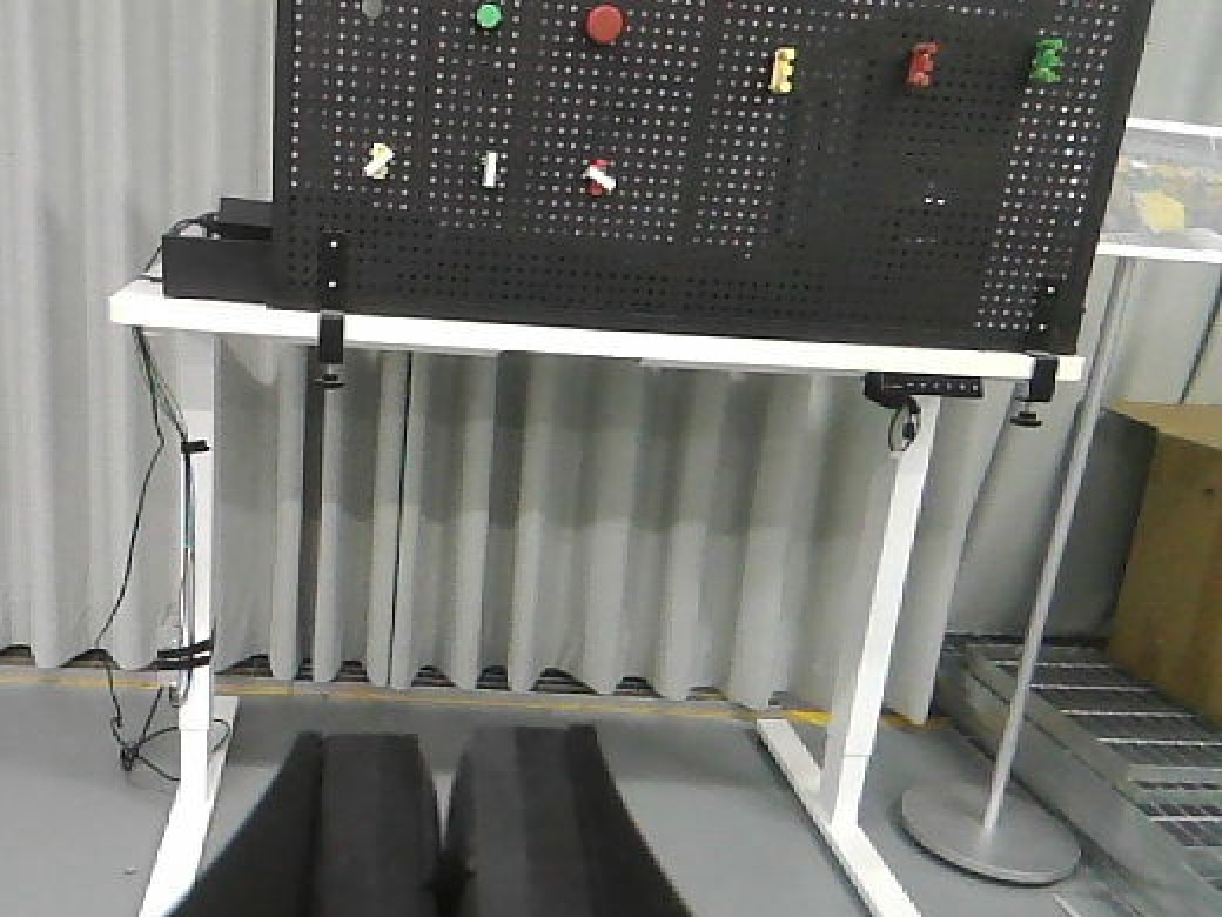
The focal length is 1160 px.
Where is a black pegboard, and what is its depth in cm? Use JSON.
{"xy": [858, 205], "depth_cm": 137.3}
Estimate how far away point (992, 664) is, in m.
2.235
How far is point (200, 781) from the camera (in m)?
1.813
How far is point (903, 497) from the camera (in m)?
1.731
